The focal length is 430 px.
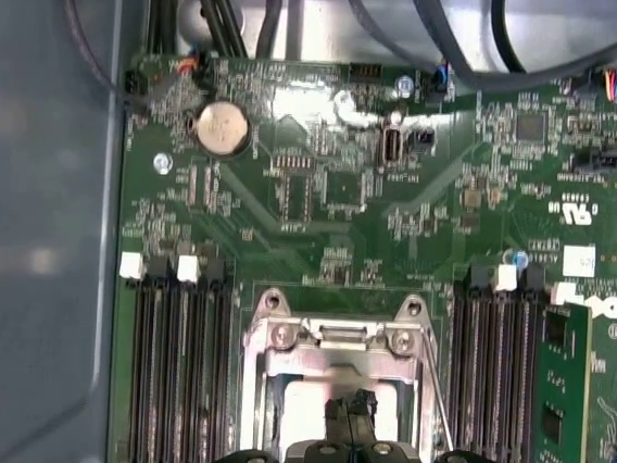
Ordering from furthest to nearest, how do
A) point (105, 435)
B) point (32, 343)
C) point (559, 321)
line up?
1. point (105, 435)
2. point (559, 321)
3. point (32, 343)

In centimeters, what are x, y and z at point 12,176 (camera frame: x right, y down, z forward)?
(-8.0, -1.5, 11.8)

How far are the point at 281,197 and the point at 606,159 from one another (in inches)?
5.04

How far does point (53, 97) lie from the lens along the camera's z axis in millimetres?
134

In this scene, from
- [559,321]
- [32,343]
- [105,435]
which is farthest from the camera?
[105,435]

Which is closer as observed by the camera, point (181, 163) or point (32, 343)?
point (32, 343)

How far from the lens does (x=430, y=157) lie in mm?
173

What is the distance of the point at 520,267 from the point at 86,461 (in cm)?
18.0

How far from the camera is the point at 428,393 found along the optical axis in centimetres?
16.7

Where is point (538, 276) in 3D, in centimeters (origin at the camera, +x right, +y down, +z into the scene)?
(8.3, 1.6, 15.2)

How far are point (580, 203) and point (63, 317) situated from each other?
198 millimetres

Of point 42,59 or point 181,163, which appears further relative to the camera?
point 181,163

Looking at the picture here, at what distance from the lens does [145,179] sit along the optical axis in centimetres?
17.4

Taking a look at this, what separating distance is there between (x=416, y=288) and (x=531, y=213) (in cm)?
5.6

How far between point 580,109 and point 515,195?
4.5cm

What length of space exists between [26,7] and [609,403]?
0.244m

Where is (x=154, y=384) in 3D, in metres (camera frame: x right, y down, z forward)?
(-0.060, 0.060, 0.169)

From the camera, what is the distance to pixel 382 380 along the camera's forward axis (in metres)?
0.158

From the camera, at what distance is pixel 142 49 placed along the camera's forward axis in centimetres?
18.5

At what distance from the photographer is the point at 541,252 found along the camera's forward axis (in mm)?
171

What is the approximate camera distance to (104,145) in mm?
166

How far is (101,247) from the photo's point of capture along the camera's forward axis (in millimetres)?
166

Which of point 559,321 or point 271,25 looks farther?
point 271,25
